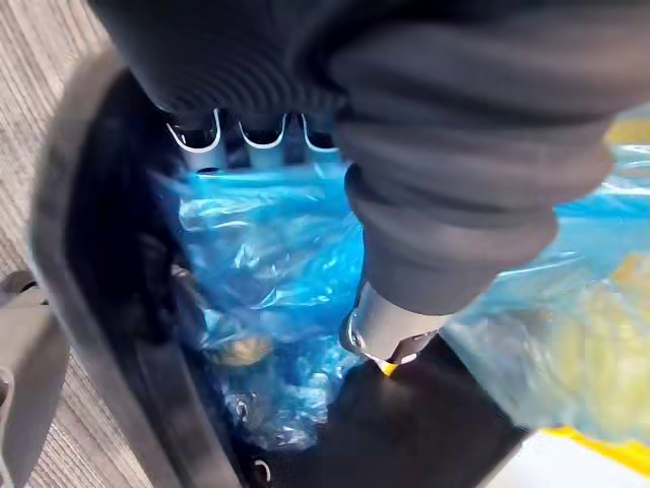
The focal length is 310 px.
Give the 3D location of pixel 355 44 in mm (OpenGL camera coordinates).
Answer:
(4, 39, -57)

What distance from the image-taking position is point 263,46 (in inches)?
2.38

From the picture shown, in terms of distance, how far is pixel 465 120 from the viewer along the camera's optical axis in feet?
0.210

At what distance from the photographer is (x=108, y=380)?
161 mm

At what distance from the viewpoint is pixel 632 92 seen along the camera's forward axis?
0.052 metres

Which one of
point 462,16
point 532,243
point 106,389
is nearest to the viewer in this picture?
point 462,16

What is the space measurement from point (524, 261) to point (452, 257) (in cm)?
2.5

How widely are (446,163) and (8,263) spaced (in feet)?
1.674

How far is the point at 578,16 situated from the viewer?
44 millimetres

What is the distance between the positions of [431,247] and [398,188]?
0.94 inches

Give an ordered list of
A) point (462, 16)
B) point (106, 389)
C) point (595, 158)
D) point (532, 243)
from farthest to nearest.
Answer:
point (106, 389) → point (532, 243) → point (595, 158) → point (462, 16)

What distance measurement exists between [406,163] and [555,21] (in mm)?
35

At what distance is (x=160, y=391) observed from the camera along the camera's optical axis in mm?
179

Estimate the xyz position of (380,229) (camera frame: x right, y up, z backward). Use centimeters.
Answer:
(1.5, 0.8, -9.9)

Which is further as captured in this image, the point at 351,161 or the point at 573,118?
the point at 351,161

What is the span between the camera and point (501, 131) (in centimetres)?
6.6

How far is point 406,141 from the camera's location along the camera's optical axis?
0.234 feet

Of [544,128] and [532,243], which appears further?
[532,243]

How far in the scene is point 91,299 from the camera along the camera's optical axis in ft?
0.412

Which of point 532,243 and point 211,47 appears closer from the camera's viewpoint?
point 211,47

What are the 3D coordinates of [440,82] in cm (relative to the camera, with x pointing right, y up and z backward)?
(2.0, 3.2, -5.7)

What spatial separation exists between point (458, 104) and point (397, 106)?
0.040 ft

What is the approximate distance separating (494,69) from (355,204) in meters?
0.054
